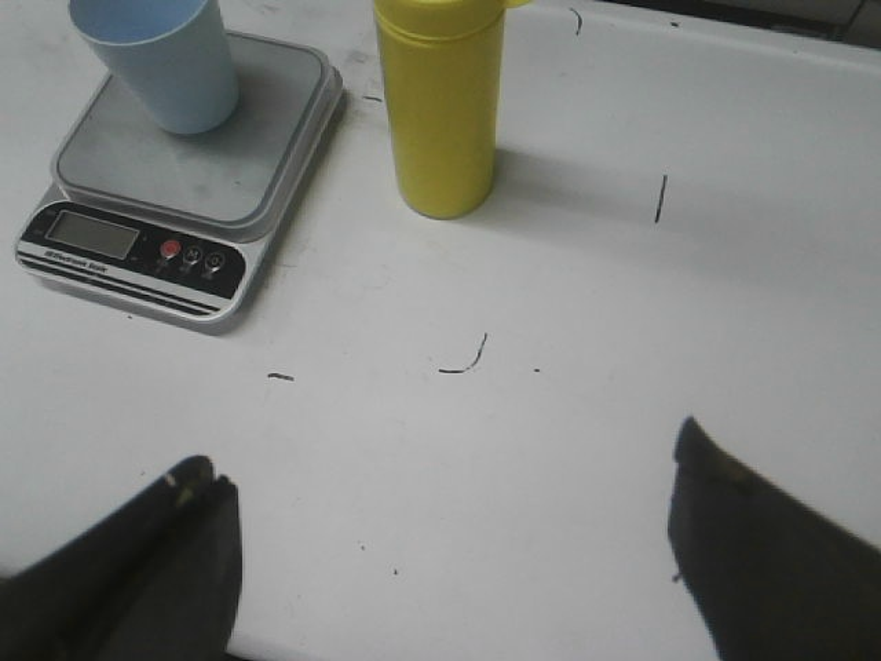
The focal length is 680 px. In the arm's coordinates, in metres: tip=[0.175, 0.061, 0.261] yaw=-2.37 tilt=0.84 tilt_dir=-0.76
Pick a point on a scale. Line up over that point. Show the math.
Scale: at (157, 223)
Where the gripper would land: (476, 613)
Gap right in the image: about -0.186 m
Gap up in the image: about 0.219 m
Image right, in the arm's axes = (cos(yaw), sin(yaw)) = (cos(-2.37), sin(-2.37)) = (-0.717, -0.697)
Image up, in the arm's axes = (-sin(yaw), cos(yaw)) = (0.697, -0.717)
Move = gap right * image right + gap up * image up = -0.186 * (-0.717, -0.697) + 0.219 * (0.697, -0.717) = (0.286, -0.027) m
Goal = tip + move = (0.175, 0.061) + (0.286, -0.027) = (0.461, 0.034) m
Length of the move = sqrt(0.286^2 + (-0.027)^2) = 0.287 m
Lined up before the move (within 0.02 m)? 0.287 >= 0.02, so no
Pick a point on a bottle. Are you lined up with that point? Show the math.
Bottle: at (438, 44)
Where the gripper would land: (476, 613)
Gap right in the image: about -0.007 m
Gap up in the image: about 0.224 m
Image right, in the arm's axes = (cos(yaw), sin(yaw)) = (cos(-2.37), sin(-2.37)) = (-0.717, -0.697)
Image up, in the arm's axes = (-sin(yaw), cos(yaw)) = (0.697, -0.717)
Move = gap right * image right + gap up * image up = -0.007 * (-0.717, -0.697) + 0.224 * (0.697, -0.717) = (0.161, -0.156) m
Goal = tip + move = (0.175, 0.061) + (0.161, -0.156) = (0.336, -0.095) m
Length of the move = sqrt(0.161^2 + (-0.156)^2) = 0.224 m
Lined up (within 0.02 m)? 0.224 >= 0.02, so no
